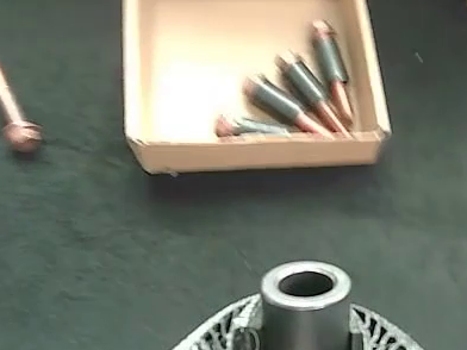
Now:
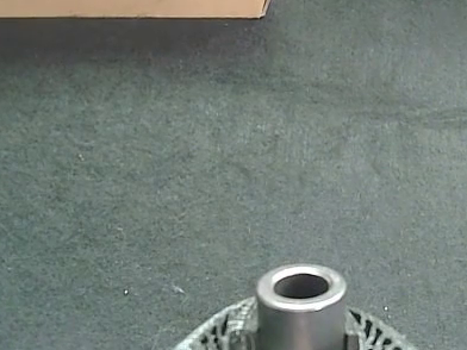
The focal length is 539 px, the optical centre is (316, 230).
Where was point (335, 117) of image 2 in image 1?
[424, 236]
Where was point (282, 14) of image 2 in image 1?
[390, 160]
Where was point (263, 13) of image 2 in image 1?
[376, 161]
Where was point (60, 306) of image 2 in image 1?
out of view
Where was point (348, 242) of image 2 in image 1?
[429, 333]
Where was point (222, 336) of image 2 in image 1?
on the gripper
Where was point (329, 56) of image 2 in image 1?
[421, 189]
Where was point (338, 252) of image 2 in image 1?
[421, 340]
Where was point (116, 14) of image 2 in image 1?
[273, 166]
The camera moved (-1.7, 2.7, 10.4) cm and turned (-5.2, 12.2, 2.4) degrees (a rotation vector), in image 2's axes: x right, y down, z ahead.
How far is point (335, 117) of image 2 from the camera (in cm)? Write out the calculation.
In image 1: (424, 236)
Lens distortion: small
Without the rotation = (424, 236) rotated by (5.2, -12.2, -2.4) degrees = (307, 185)
Shift in y = 185 - 117 = 68 px
Pixels from centre = 185 - 230 = -45 px
Depth = (focal length × move down - pixels from centre × move ahead) / shift = (539 × 2.7 - (-45) × 10.4) / 68 = (1455.3 - (-468)) / 68 = 1923.3 / 68 = 28.3 cm
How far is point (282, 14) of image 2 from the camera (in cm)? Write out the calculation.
In image 1: (390, 160)
Lens distortion: small
Without the rotation = (390, 160) rotated by (5.2, -12.2, -2.4) degrees = (271, 109)
Shift in y = 109 - 14 = 95 px
Pixels from centre = 109 - 230 = -121 px
Depth = (focal length × move down - pixels from centre × move ahead) / shift = (539 × 2.7 - (-121) × 10.4) / 95 = (1455.3 - (-1258.4)) / 95 = 2713.7 / 95 = 28.6 cm
